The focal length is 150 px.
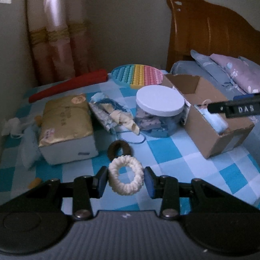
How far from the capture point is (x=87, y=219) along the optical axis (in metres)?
0.054

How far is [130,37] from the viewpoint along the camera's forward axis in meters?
0.996

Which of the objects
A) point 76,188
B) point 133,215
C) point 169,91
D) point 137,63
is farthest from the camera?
point 137,63

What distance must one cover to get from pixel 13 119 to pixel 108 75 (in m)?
0.351

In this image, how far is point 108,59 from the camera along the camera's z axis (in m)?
1.085

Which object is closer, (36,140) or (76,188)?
(76,188)

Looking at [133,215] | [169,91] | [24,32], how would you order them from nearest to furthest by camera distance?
[133,215], [169,91], [24,32]

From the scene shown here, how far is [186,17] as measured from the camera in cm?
84.9

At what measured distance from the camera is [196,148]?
0.279 m

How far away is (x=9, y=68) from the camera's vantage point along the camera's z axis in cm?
31.0

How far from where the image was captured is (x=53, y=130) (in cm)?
21.8

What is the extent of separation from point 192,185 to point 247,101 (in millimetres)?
136

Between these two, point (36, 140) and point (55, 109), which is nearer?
point (36, 140)

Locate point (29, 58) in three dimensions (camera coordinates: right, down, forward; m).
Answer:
(-0.408, -0.296, 0.454)

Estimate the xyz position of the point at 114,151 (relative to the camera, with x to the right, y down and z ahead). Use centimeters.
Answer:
(-2.6, 3.6, 25.8)

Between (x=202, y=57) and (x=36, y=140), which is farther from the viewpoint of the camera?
(x=202, y=57)

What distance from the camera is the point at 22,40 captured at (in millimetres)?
366

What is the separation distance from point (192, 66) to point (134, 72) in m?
0.675

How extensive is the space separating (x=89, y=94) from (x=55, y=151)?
0.238 metres

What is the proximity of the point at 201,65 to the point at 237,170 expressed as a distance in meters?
0.952

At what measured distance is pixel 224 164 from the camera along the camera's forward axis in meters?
0.249

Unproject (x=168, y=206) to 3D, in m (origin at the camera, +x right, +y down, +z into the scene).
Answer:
(0.018, 0.036, 0.063)

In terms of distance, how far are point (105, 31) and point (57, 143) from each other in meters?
1.041
